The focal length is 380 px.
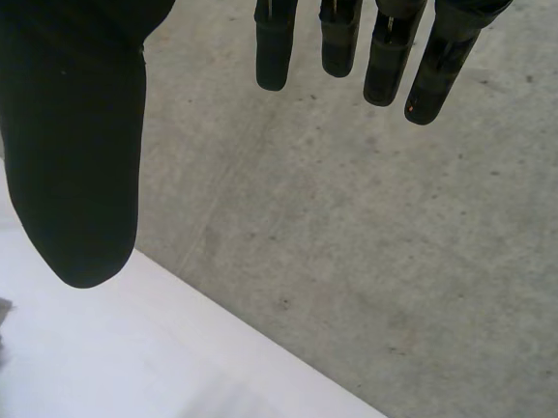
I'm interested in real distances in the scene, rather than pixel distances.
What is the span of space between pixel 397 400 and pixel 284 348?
8.33 inches

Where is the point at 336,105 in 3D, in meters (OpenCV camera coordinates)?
(0.099, -0.181, 0.668)

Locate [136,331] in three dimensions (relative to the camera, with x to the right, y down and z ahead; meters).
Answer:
(-0.201, 0.174, 0.532)

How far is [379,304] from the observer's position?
2.185ft

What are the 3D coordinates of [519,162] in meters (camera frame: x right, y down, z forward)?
(0.376, -0.073, 0.604)

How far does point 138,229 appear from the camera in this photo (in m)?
0.772

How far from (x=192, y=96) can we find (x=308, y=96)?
227 mm

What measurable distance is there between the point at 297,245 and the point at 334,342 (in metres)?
0.184

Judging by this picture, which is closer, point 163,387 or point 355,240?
point 163,387

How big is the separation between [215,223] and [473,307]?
0.470 metres

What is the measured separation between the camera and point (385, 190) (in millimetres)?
655

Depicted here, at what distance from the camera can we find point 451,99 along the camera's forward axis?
622mm

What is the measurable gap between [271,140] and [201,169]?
0.486 feet

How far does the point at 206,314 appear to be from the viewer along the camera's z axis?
2.234 ft

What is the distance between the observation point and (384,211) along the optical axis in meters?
0.657

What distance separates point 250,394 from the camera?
20.97 inches

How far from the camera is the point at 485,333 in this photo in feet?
2.064

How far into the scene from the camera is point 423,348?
2.142ft

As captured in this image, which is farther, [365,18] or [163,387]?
[365,18]

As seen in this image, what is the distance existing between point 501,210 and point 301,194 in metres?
0.323
